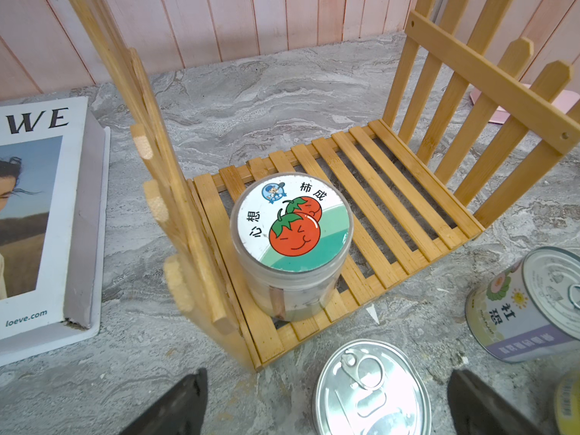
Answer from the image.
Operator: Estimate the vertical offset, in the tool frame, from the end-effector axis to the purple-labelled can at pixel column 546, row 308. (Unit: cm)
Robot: down: 4.4
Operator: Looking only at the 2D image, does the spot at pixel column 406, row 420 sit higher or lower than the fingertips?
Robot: lower
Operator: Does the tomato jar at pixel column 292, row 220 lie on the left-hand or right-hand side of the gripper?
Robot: left
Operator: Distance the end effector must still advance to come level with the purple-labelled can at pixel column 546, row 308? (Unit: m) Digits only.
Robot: 0.085
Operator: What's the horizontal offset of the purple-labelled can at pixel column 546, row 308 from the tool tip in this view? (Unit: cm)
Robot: right: 16.3
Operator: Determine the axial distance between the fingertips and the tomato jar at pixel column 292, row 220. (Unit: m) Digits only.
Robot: 0.094
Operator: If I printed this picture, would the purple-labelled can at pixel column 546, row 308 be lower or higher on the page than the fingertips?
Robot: higher
